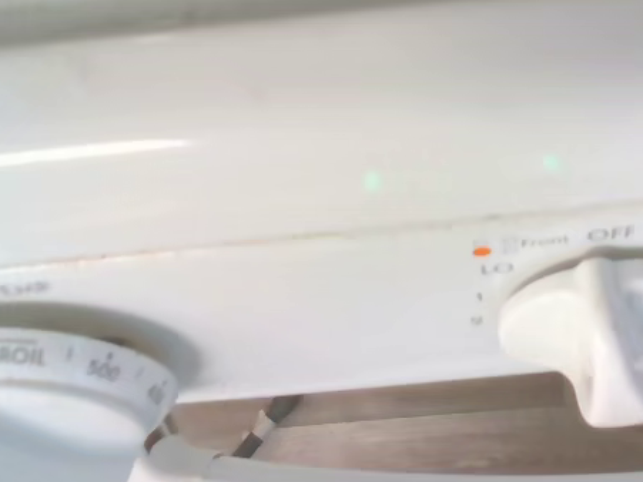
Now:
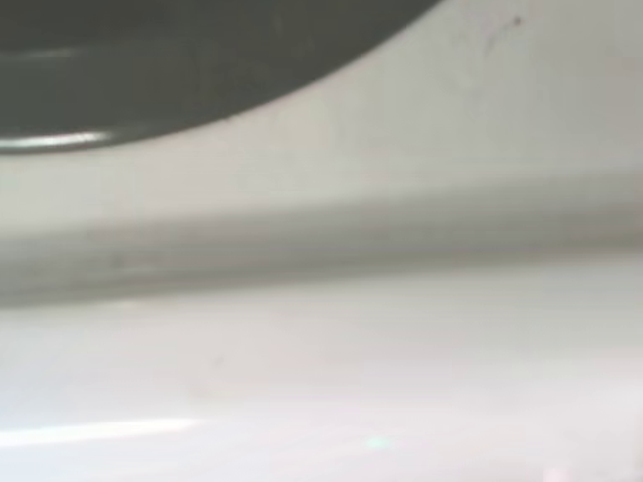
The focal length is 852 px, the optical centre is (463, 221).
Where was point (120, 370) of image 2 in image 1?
[195, 79]
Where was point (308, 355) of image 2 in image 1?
[341, 67]
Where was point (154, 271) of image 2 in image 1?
[218, 18]
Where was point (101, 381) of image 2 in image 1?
[181, 88]
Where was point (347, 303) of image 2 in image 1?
[371, 26]
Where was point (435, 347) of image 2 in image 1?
[441, 59]
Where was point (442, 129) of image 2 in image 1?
out of view
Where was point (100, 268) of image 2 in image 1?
[175, 18]
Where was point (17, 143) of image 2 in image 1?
out of view
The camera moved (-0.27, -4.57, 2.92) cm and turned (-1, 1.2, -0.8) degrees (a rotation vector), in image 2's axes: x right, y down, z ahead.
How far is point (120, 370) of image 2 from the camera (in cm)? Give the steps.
Match in image 1: (195, 79)
Lens distortion: small
Without the rotation = (195, 79) rotated by (1, -1.2, 0.8) degrees = (177, 59)
Parallax in y = 59 - 370 = -311 px
Pixels from centre = 59 - 221 = -162 px
Depth = (focal length * move down - pixels from centre * move ahead) / parallax = (852 * (-4.57) - (-162) * 2.92) / (-311) = (-3893.64 - (-473.04)) / (-311) = -3420.6 / (-311) = 11.0 cm
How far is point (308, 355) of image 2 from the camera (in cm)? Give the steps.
Match in image 1: (341, 67)
Lens distortion: small
Without the rotation = (341, 67) rotated by (1, -1.2, 0.8) degrees = (325, 49)
Parallax in y = 49 - 355 = -306 px
Pixels from centre = 49 - 221 = -172 px
Depth = (focal length * move down - pixels from centre * move ahead) / parallax = (852 * (-4.57) - (-172) * 2.92) / (-306) = (-3893.64 - (-502.24)) / (-306) = -3391.4 / (-306) = 11.1 cm
